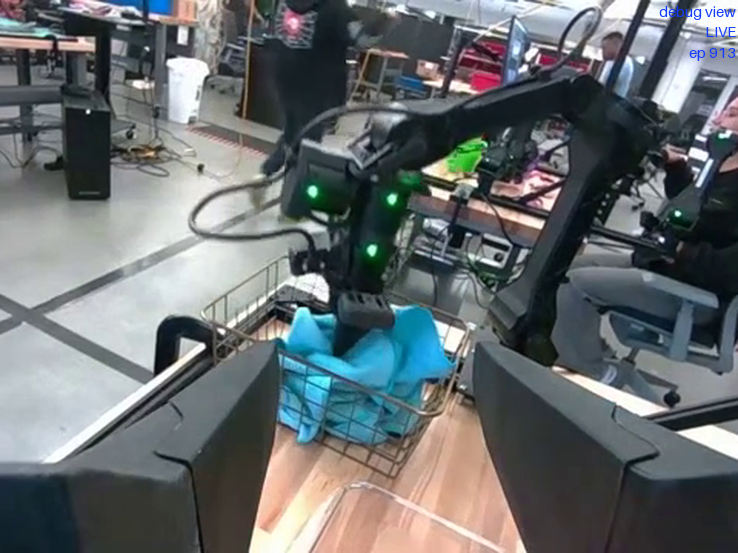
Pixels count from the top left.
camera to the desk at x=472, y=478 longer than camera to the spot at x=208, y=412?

Yes.

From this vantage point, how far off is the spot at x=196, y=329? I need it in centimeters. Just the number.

65

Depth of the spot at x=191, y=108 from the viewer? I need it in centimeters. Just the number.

505

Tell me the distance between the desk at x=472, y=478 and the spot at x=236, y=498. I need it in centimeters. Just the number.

57

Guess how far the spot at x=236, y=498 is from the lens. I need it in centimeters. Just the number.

7

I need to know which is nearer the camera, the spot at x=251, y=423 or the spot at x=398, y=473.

spot at x=251, y=423

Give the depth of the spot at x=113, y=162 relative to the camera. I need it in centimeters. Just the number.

374

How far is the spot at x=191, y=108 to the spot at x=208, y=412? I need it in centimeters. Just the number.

559

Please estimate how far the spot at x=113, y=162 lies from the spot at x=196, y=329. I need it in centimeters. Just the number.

369

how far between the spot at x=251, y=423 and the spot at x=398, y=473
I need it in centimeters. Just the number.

53

